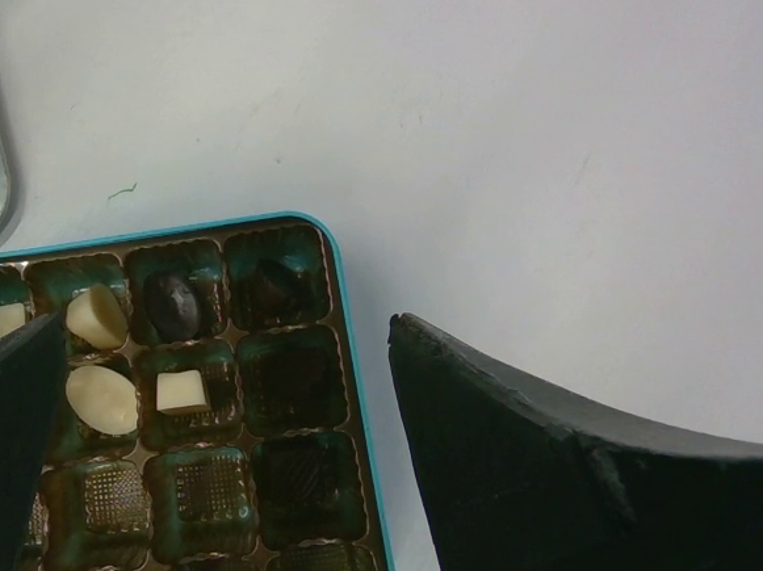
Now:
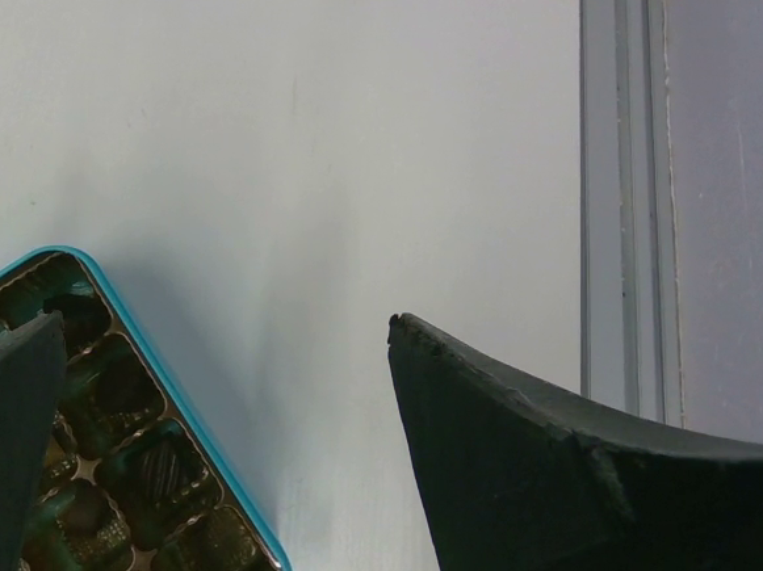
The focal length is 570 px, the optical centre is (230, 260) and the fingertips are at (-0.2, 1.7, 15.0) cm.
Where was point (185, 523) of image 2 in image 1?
[314, 540]
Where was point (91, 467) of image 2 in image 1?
[251, 443]
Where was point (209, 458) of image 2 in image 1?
[372, 493]
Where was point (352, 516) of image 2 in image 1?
out of view
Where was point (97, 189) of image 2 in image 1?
[348, 171]
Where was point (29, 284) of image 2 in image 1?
[257, 238]
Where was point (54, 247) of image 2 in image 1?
[306, 216]
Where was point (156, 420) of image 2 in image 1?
[331, 429]
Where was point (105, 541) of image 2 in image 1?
[212, 511]
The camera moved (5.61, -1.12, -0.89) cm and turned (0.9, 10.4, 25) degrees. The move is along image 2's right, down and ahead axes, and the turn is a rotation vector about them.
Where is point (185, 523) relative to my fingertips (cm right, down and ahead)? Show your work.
Same point in image 1: (314, 540)
Lens distortion: small
Without the rotation = (314, 540) rotated by (-0.9, -10.4, -25) degrees = (323, 504)
Disparity in x = 323 − 185 = 138 px
Pixels from centre = 323 − 230 = 93 px
Depth = (focal length × move right − pixels from centre × move ahead) ÷ disparity = (570 × 5.61 − 93 × (-0.89)) ÷ 138 = (3197.7 − (-82.77)) ÷ 138 = 3280.47 ÷ 138 = 23.8 cm
Right of the camera = (x − centre x) × depth ÷ focal length = (185 − 230) × 23.8 ÷ 570 = -1.9 cm
Down from the camera = (y − centre y) × depth ÷ focal length = (523 − 260) × 23.8 ÷ 570 = 11.0 cm
Offset = (right, down, depth) − fingertips = (-1.9, 11.0, 23.8) − (-0.2, 1.7, 15.0) = (-1.7, 9.3, 8.8) cm
Between the fingers? no
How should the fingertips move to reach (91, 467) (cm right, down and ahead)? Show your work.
Same point in image 1: (251, 443)
Lens distortion: small
Without the rotation = (251, 443) rotated by (-0.9, -10.4, -25) degrees = (228, 448)
Disparity in x = 228 − 91 = 137 px
Pixels from centre = 228 − 230 = -2 px
Depth = (focal length × move right − pixels from centre × move ahead) ÷ disparity = (570 × 5.61 − (-2) × (-0.89)) ÷ 137 = (3197.7 − 1.78) ÷ 137 = 3195.92 ÷ 137 = 23.3 cm
Right of the camera = (x − centre x) × depth ÷ focal length = (91 − 230) × 23.3 ÷ 570 = -5.7 cm
Down from the camera = (y − centre y) × depth ÷ focal length = (467 − 260) × 23.3 ÷ 570 = 8.5 cm
Offset = (right, down, depth) − fingertips = (-5.7, 8.5, 23.3) − (-0.2, 1.7, 15.0) = (-5.5, 6.8, 8.3) cm
Between the fingers? no
